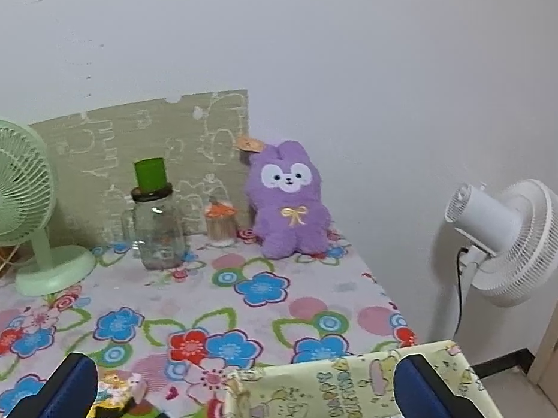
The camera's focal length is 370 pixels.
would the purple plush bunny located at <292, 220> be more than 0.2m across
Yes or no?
no
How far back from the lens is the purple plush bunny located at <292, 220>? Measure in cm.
I'd say 61.7cm.
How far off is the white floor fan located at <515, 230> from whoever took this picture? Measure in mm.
605mm.
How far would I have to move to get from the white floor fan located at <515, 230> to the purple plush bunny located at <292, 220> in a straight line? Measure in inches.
About 18.6in.
